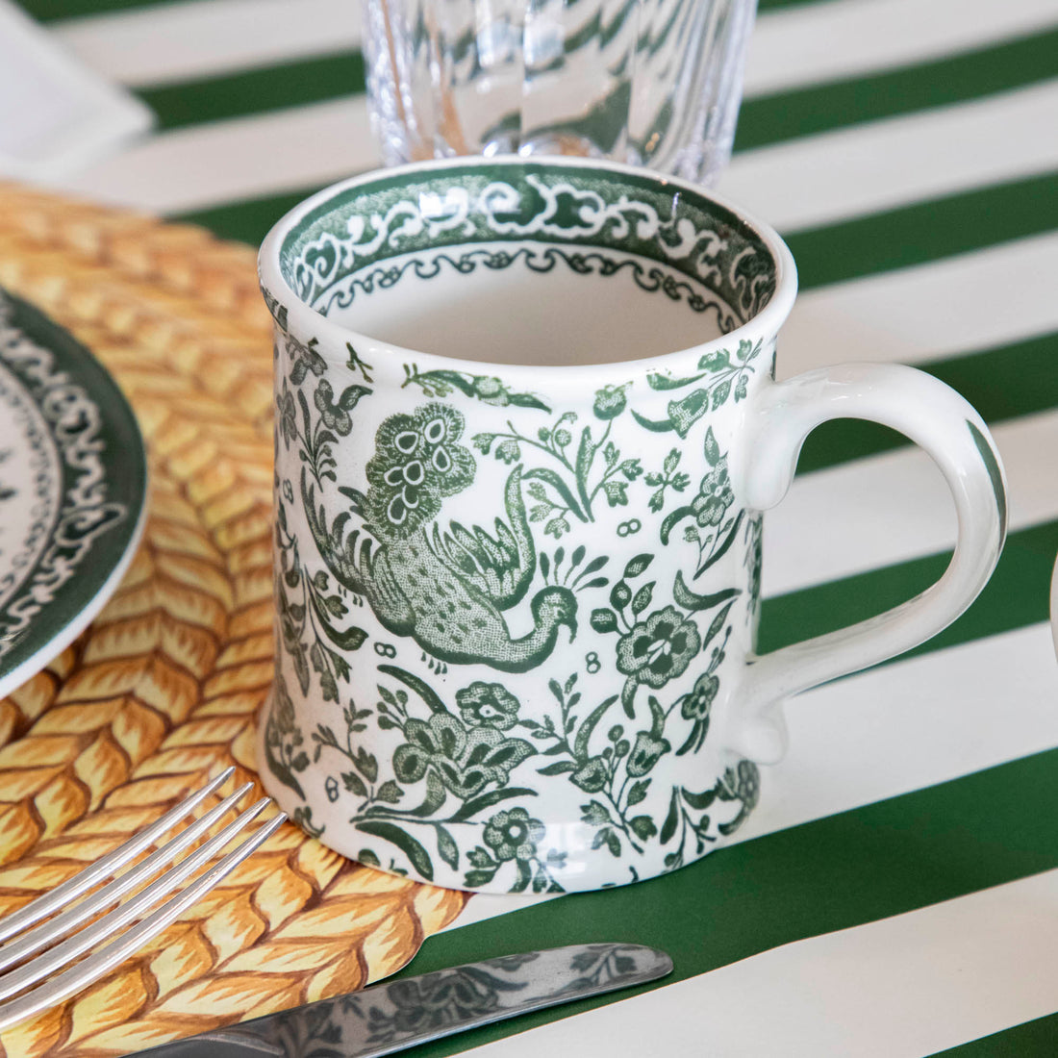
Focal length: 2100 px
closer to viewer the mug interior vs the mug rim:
mug rim
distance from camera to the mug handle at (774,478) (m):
0.323
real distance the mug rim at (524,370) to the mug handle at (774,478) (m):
0.047
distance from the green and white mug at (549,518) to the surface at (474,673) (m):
0.028
